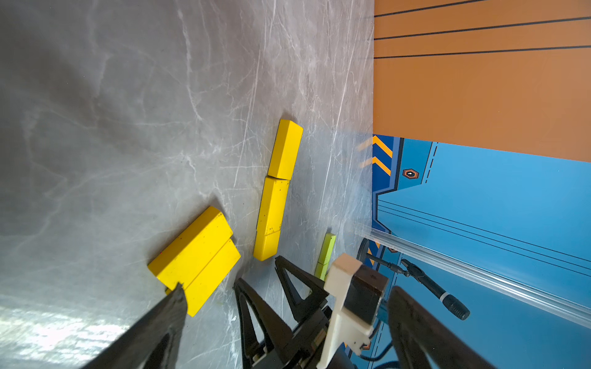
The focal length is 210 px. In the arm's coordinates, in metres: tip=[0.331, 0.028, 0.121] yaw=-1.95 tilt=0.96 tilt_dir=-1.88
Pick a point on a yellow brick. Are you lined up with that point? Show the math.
Yellow brick: pixel (288, 139)
Spot straight below the gripper: (169, 220)
Offset right in the image ≈ 0.129 m
Offset up in the image ≈ 0.034 m
Image right, in the arm's axes = (cos(yaw), sin(yaw)) = (cos(-1.95), sin(-1.95)) = (-0.370, -0.929)
Image up, in the arm's axes = (-sin(yaw), cos(yaw)) = (0.929, -0.370)
Move = offset right × image right + offset up × image up = 0.129 × (-0.370, -0.929) + 0.034 × (0.929, -0.370) = (-0.016, -0.132) m
New position = tip + move = (0.331, 0.028) + (-0.016, -0.132) = (0.315, -0.104) m
Length of the move = √((-0.016)² + (-0.132)²) = 0.133 m
Lined up (within 0.02 m)? 0.133 ≥ 0.02, so no
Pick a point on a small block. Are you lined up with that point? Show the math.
Small block: pixel (267, 241)
Spot straight below the gripper: (169, 220)
Offset right in the image ≈ 0.088 m
Offset up in the image ≈ -0.069 m
Image right, in the arm's axes = (cos(yaw), sin(yaw)) = (cos(-1.95), sin(-1.95)) = (-0.370, -0.929)
Image up, in the arm's axes = (-sin(yaw), cos(yaw)) = (0.929, -0.370)
Move = offset right × image right + offset up × image up = 0.088 × (-0.370, -0.929) + (-0.069) × (0.929, -0.370) = (-0.097, -0.056) m
New position = tip + move = (0.331, 0.028) + (-0.097, -0.056) = (0.234, -0.028) m
Length of the move = √((-0.097)² + (-0.056)²) = 0.112 m
Lined up (within 0.02 m)? 0.112 ≥ 0.02, so no
